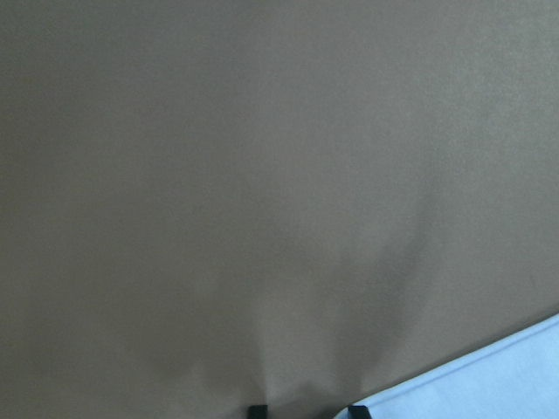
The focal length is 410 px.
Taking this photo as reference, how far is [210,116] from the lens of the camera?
0.156 meters

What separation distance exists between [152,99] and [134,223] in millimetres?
48

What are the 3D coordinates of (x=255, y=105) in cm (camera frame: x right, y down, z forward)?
(-0.9, -4.1, 15.7)

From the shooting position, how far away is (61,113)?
0.151 metres

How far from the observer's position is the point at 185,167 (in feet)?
0.505

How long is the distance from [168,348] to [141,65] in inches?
4.20

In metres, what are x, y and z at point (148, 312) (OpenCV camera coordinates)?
(-0.048, 0.037, 0.150)

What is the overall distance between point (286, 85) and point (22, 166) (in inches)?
4.06

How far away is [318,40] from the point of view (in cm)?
16.1

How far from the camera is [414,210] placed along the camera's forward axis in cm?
16.1

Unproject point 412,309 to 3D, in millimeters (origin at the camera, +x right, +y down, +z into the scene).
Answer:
(52, 38, 159)

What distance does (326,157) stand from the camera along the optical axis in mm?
159

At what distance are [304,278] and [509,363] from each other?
8.9 cm

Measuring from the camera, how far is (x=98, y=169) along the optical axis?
15.1 cm

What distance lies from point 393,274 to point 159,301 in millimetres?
90

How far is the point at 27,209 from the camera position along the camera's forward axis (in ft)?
0.486

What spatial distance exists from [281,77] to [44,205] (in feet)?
0.331

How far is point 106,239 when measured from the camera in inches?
5.91
